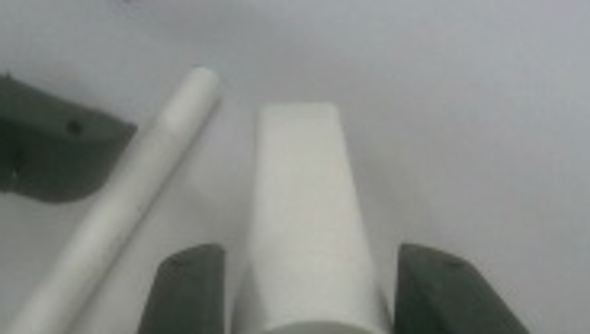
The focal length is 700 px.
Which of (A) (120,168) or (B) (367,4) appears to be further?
(B) (367,4)

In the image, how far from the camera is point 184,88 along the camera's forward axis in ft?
0.674

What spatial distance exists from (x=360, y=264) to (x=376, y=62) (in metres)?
0.145

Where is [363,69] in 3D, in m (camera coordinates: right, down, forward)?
(0.021, -0.029, 0.220)

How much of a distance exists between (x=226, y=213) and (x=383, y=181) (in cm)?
4.4

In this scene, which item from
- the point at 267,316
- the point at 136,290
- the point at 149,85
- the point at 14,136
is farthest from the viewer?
the point at 149,85

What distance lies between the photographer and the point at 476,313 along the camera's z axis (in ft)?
0.239

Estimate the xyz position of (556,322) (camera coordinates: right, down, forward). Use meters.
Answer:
(0.060, 0.036, 0.162)

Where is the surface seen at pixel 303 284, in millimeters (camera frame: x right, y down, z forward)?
(1, 13, 77)

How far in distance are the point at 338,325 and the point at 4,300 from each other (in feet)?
0.442

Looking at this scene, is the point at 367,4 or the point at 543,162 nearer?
the point at 543,162

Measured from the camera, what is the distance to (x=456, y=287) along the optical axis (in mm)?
79

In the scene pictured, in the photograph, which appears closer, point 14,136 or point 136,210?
point 14,136

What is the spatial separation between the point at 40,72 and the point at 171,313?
17.9 centimetres

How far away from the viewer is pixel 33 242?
0.189 m

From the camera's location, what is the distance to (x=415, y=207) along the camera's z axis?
0.612ft

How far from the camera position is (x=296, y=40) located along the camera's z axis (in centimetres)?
23.1

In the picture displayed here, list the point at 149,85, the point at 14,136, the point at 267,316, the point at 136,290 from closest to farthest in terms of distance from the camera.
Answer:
1. the point at 267,316
2. the point at 14,136
3. the point at 136,290
4. the point at 149,85

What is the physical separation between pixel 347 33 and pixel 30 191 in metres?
0.126

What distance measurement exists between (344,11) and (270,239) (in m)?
0.163

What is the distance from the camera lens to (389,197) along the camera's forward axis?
7.45 inches

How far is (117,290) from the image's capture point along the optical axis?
0.177m

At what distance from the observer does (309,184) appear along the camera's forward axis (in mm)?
102
